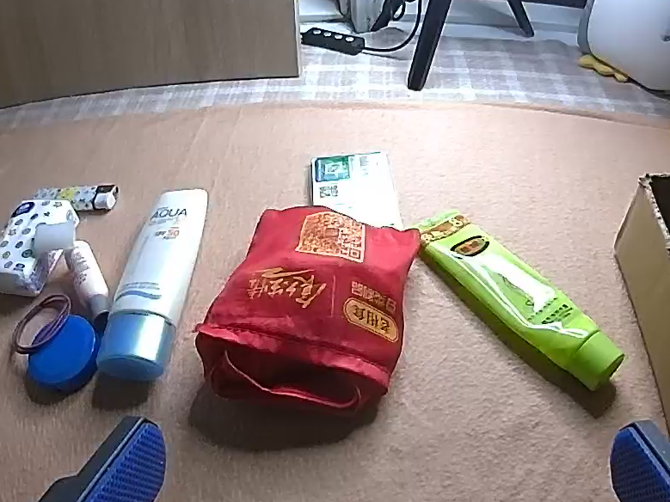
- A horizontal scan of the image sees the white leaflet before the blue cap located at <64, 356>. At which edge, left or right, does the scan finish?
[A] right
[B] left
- B
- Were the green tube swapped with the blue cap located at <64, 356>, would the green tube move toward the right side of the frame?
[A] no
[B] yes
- A
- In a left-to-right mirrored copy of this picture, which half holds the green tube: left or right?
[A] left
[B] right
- A
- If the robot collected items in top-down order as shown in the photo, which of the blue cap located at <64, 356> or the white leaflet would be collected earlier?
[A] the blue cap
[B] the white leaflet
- B
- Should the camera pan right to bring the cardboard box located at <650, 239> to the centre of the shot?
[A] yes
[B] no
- A
